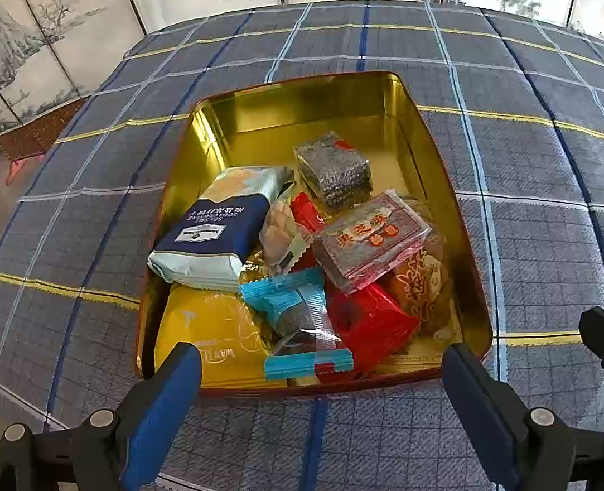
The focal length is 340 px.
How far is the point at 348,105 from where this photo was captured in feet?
0.922

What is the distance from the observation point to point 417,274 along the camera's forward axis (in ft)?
0.562

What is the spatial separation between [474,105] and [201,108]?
0.258m

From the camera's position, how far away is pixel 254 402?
181mm

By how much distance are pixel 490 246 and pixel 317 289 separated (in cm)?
12.9

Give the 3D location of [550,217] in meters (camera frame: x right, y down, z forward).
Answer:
(0.187, -0.022, 0.210)

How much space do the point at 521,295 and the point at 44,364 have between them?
35.9cm

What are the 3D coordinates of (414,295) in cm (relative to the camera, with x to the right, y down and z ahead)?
(5.8, 2.6, 16.8)

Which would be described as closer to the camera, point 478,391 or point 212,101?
point 478,391

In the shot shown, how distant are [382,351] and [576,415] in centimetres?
13.2

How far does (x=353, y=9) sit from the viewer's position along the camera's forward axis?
1.527 ft

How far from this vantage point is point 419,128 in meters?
0.219

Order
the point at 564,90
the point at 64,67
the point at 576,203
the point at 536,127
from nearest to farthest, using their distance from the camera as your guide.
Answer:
the point at 576,203 < the point at 536,127 < the point at 564,90 < the point at 64,67

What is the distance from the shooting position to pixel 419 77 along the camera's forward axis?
0.324 m

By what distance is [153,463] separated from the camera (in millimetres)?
67

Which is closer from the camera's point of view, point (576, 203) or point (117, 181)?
point (576, 203)

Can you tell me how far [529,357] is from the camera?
164 mm

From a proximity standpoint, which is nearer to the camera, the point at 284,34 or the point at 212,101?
the point at 212,101

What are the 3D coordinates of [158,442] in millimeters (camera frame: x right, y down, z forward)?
(-38, 50, 72)

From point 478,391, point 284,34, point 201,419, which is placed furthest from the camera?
point 284,34

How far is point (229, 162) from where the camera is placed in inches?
11.49

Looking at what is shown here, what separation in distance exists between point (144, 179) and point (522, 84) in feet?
1.383

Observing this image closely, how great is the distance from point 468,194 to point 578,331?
0.128 meters
